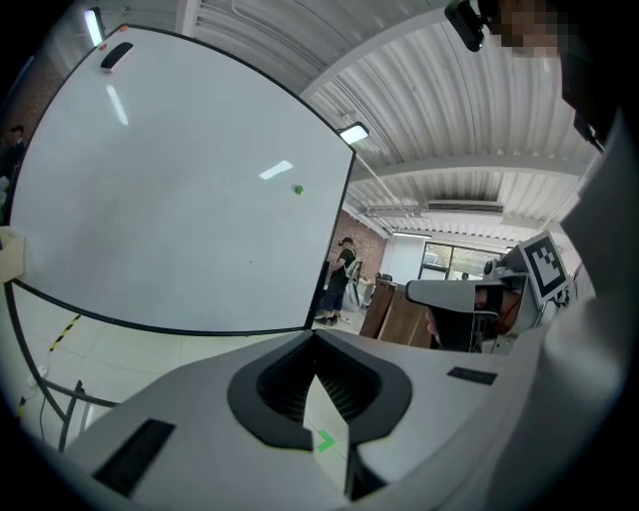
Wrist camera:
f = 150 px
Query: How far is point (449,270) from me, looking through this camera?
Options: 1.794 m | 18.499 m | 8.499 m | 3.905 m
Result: 3.905 m
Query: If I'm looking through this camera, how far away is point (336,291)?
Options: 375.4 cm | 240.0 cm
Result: 240.0 cm
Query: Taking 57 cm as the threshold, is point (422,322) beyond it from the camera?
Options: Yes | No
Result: Yes
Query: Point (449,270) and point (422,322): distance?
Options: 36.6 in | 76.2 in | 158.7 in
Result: 158.7 in
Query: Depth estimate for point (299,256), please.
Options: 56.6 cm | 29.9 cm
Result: 56.6 cm
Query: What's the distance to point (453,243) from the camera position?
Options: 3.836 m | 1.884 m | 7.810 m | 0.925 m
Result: 3.836 m
